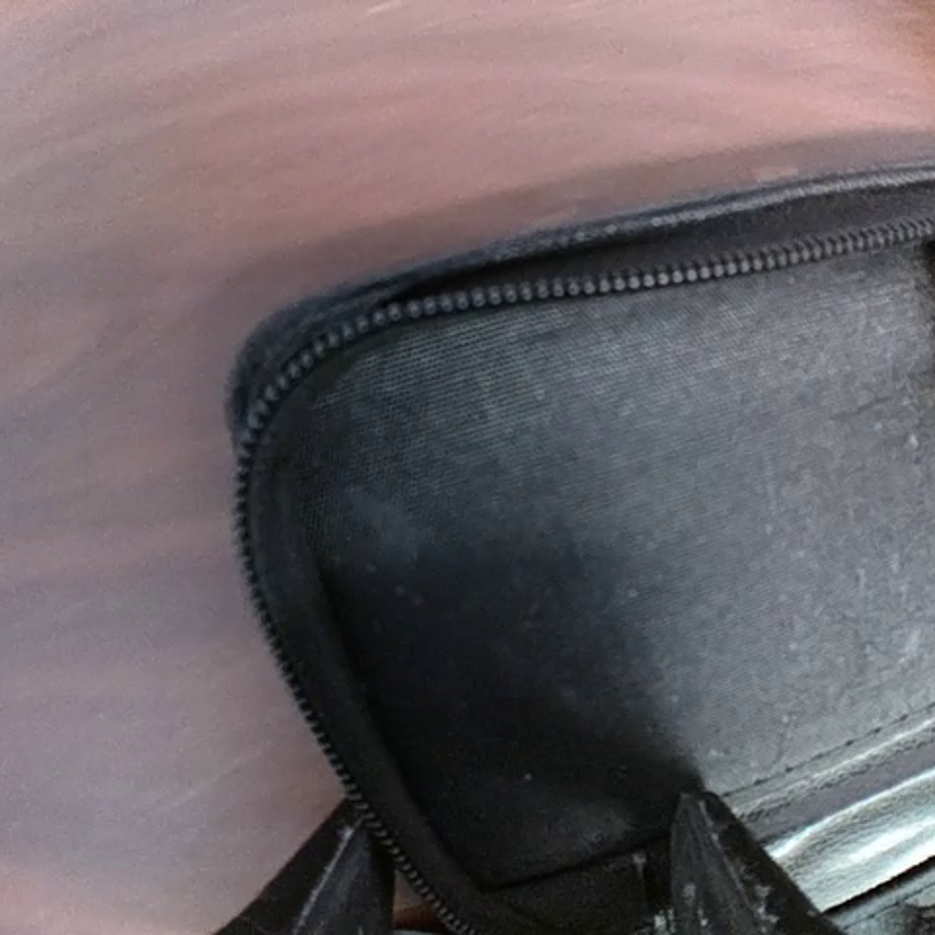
Centering the claw on the black case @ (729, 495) means moving it 2.8 cm to the right and 4.7 cm up.
The depth of the black case is 9.2 cm.
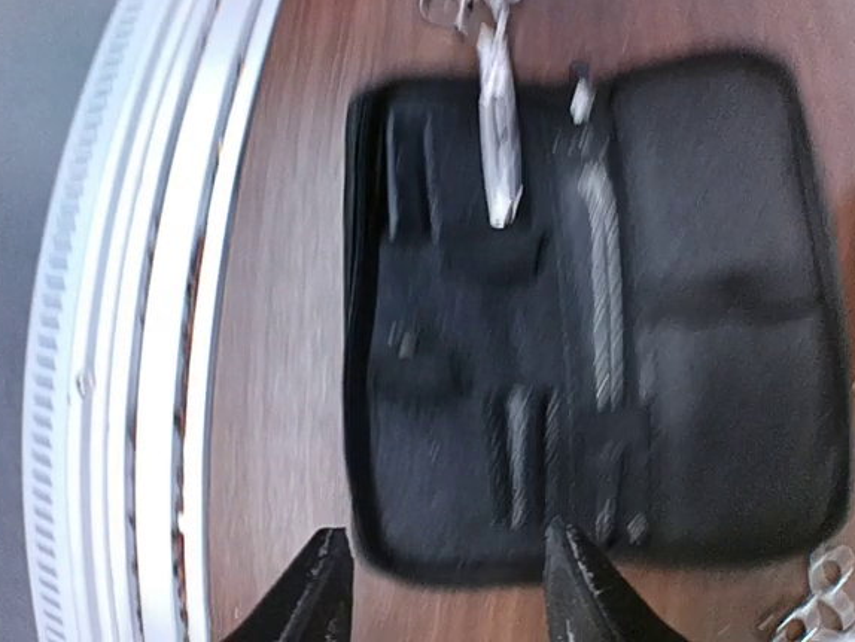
The depth of the black case @ (694, 449) is 18.0 cm.
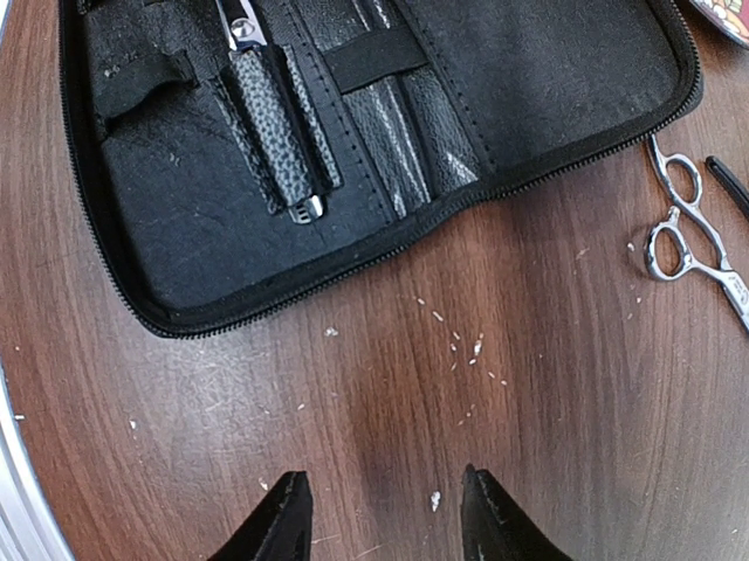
The depth of the scissors @ (723, 275) is 13.5 cm.
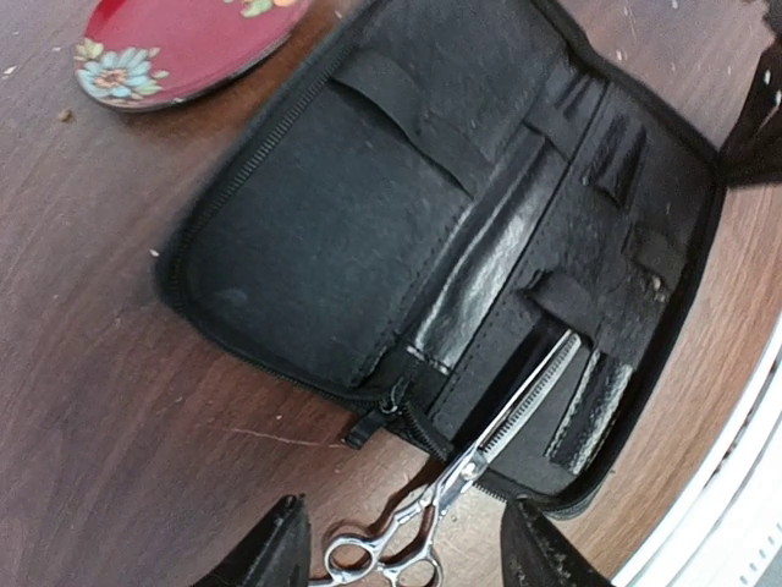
The depth of the black case @ (457, 190) is 17.2 cm.
